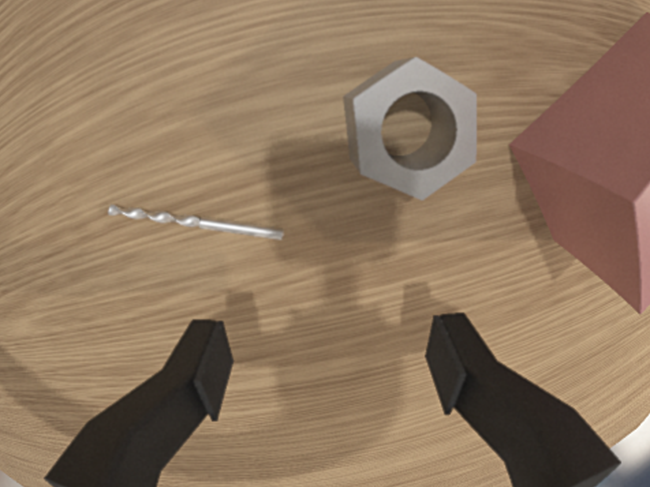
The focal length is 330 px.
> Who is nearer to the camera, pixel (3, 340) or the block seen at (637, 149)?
the block seen at (637, 149)
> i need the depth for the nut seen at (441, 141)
10.0 centimeters
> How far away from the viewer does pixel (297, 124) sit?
10.5 centimeters
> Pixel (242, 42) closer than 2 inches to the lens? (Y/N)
N
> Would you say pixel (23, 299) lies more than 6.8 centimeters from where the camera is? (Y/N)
Y
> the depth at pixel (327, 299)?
14.0 centimeters
